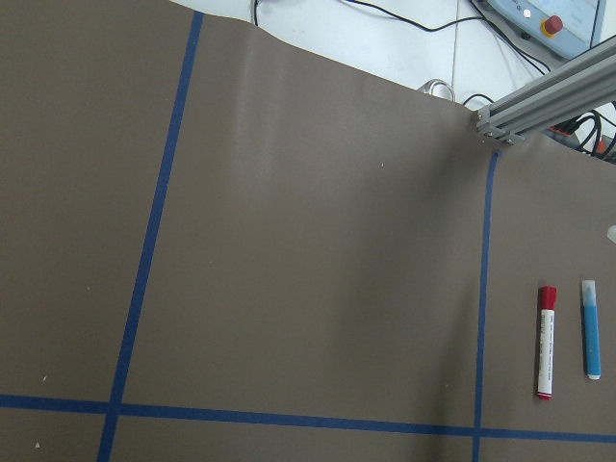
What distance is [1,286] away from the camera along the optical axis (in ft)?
1.22

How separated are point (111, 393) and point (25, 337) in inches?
3.36

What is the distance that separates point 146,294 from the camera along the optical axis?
1.357ft

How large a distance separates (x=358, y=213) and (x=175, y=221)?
201 millimetres

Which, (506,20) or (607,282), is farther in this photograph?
(506,20)

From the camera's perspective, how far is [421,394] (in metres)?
0.51

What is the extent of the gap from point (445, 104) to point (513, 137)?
101 millimetres

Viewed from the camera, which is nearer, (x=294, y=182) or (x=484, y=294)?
(x=294, y=182)

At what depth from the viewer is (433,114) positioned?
56.7cm

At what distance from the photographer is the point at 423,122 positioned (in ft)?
1.84

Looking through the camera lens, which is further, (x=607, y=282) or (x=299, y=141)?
(x=607, y=282)

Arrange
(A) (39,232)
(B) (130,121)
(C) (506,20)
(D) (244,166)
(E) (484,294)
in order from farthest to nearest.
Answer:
(C) (506,20) > (E) (484,294) > (D) (244,166) > (B) (130,121) > (A) (39,232)

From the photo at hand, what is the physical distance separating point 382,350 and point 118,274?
11.21 inches

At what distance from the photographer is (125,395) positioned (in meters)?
0.40

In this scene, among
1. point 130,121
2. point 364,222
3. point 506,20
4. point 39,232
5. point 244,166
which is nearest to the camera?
point 39,232

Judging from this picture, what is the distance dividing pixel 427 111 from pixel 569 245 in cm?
28.2

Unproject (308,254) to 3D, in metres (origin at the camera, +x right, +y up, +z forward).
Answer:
(0.001, -0.023, 0.479)

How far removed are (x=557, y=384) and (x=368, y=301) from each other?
29.9 centimetres

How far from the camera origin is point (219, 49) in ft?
1.55

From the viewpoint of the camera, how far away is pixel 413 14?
716 mm

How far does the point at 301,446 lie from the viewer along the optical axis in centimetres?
44.7

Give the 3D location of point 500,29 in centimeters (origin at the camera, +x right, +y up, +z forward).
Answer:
(33.6, 35.6, 77.9)

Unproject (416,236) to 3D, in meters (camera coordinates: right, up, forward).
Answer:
(0.129, -0.004, 0.533)
